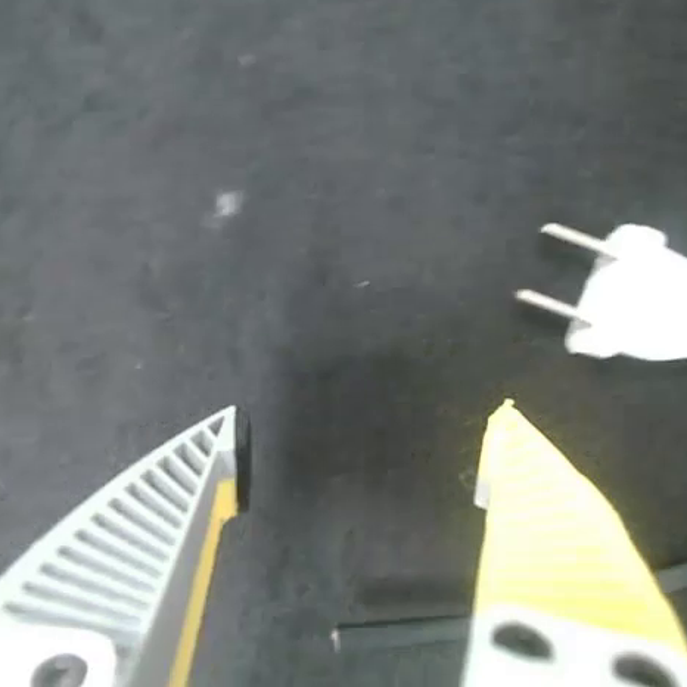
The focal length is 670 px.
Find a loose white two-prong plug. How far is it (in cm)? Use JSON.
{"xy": [643, 298], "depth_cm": 11.9}
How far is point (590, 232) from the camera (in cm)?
12.9
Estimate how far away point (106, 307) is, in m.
0.138
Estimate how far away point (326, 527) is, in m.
0.139
